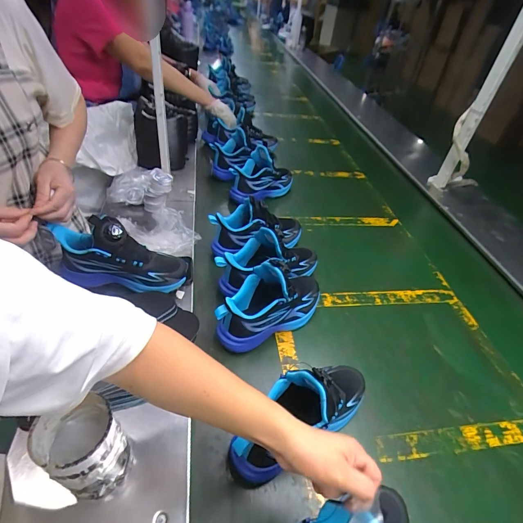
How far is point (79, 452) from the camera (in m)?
0.351
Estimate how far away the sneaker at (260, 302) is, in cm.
61.4
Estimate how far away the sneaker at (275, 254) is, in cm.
68.8
